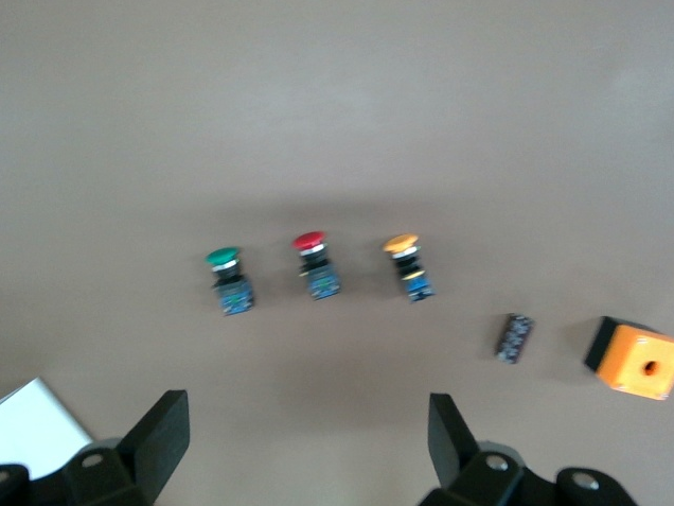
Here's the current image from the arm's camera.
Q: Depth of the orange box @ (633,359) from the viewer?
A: I'd say 50 centimetres.
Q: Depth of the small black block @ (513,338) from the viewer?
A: I'd say 53 centimetres.
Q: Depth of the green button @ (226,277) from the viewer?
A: I'd say 50 centimetres.
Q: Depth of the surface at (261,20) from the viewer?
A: I'd say 45 centimetres.
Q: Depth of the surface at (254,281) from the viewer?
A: I'd say 53 centimetres.
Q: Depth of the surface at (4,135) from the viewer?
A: I'd say 48 centimetres.
